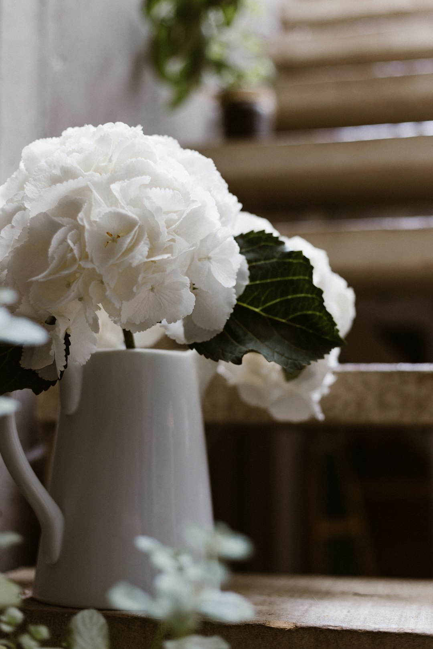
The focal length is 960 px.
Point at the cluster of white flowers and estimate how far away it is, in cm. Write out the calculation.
Pixel: (313, 375)
Edge pixels: (282, 420), (311, 245)
Apparent size = sqrt((311 - 282)^2 + (420 - 245)^2) = 177 px
Actual size ≈ 15.2 cm
Distance = focal length * actual size / apparent size = 960 * 15.2 / 177 = 82.4 cm
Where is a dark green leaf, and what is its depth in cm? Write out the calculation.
Pixel: (276, 309)
Edge pixels: (274, 361), (276, 237)
Apparent size = sqrt((276 - 274)^2 + (361 - 237)^2) = 124 px
Actual size ≈ 9.7 cm
Distance = focal length * actual size / apparent size = 960 * 9.7 / 124 = 75.1 cm
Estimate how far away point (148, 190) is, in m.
0.662
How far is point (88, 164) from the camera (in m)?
0.680
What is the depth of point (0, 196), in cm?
71.0
